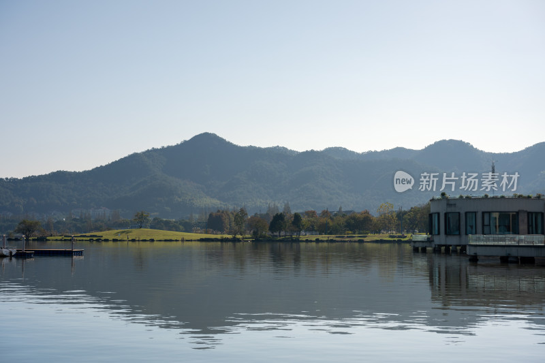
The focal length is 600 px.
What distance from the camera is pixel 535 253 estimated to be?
232 ft

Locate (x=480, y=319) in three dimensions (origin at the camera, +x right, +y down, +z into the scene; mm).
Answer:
(11256, 7443, 32562)

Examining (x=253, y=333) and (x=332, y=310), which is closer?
(x=253, y=333)

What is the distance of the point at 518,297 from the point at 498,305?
4633 millimetres

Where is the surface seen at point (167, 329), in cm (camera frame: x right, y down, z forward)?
(-527, 740, 3012)

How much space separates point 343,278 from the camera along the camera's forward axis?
61125 mm

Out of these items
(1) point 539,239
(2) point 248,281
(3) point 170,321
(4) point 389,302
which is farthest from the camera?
(1) point 539,239

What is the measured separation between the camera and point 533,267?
68.4 m

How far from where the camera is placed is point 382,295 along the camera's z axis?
45062mm

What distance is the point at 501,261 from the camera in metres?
77.4

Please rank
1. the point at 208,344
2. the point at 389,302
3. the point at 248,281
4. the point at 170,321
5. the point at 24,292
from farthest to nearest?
the point at 248,281
the point at 24,292
the point at 389,302
the point at 170,321
the point at 208,344

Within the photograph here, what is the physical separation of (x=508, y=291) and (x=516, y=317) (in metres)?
12.8

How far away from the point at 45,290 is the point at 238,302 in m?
18.7

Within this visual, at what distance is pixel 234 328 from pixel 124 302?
44.2 feet

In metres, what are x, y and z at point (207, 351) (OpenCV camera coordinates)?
(-2.71, 7.09, 25.08)

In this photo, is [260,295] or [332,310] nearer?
[332,310]

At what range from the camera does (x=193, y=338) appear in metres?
27.9

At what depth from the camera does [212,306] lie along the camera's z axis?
38625 mm

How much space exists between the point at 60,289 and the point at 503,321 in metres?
35.5

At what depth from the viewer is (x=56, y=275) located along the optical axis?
6700 cm

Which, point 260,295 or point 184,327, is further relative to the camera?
point 260,295

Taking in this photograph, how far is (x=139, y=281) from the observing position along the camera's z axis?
57688 mm

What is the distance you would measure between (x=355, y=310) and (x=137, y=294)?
59.1 feet
